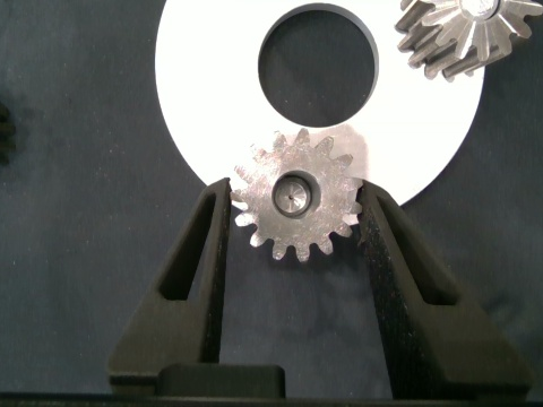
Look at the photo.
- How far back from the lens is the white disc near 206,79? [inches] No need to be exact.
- 6in.
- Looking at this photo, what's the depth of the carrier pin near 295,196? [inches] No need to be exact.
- 5in.
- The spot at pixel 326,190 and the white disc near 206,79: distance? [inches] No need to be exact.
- 3in.
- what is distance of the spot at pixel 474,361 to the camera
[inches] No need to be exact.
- 3in.
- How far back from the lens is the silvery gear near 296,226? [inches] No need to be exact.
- 5in.
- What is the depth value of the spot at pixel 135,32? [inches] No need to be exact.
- 6in.
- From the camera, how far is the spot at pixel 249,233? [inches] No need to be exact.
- 7in.
